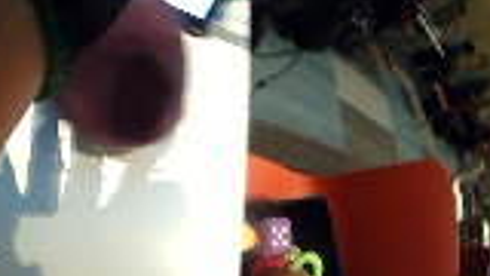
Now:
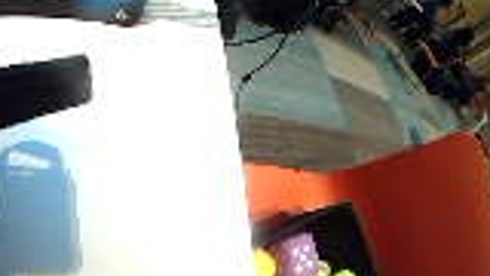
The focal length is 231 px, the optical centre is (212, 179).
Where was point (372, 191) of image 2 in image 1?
[348, 198]
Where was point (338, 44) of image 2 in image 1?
[354, 71]
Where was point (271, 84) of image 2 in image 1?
[281, 95]
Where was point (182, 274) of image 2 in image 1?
[207, 172]
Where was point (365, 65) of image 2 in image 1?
[377, 96]
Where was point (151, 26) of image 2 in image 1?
[210, 38]
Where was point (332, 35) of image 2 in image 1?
[349, 61]
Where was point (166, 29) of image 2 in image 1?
[218, 42]
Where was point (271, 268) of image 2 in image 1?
[252, 239]
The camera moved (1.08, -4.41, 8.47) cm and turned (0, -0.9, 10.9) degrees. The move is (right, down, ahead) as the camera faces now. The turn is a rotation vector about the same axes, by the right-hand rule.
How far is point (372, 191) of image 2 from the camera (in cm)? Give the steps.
Match in image 1: (348, 198)
Lens distortion: too large to triangulate
Estimated depth: about 42.5 cm
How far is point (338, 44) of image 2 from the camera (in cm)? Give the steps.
Match in image 1: (354, 71)
Lens distortion: too large to triangulate
Estimated depth: about 189.6 cm
